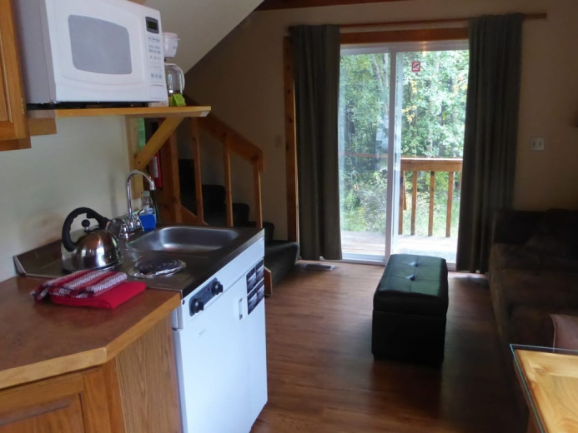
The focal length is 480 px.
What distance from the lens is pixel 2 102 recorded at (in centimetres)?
135

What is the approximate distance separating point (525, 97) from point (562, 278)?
1629 mm

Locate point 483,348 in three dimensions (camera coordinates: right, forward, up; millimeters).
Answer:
(1204, 2997, -819)

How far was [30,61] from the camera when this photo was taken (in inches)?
55.5

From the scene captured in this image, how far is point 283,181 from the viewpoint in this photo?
456 cm

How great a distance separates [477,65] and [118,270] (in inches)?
126

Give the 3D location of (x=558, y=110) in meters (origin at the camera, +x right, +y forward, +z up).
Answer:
(2.13, 3.82, 0.84)

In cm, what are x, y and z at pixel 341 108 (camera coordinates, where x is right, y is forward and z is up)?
(47, 431, 96)

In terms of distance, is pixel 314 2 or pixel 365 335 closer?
pixel 365 335

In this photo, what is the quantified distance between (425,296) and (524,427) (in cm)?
80

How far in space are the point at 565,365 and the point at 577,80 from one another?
10.8 ft

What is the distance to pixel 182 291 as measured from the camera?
1.54m

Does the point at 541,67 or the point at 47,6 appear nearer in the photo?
the point at 47,6

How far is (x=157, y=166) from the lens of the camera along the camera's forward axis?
9.07ft

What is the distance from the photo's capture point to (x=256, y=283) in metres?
2.17

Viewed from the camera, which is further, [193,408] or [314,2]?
[314,2]

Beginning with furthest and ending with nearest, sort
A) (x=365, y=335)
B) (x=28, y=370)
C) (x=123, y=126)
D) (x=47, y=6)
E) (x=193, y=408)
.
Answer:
(x=365, y=335), (x=123, y=126), (x=193, y=408), (x=47, y=6), (x=28, y=370)

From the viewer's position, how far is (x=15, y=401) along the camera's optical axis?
117 cm

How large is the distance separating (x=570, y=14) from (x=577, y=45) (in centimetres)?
24

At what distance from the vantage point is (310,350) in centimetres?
302

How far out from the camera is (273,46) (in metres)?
4.34

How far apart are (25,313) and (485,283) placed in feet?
11.7

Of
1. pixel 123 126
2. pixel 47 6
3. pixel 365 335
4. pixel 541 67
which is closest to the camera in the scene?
pixel 47 6
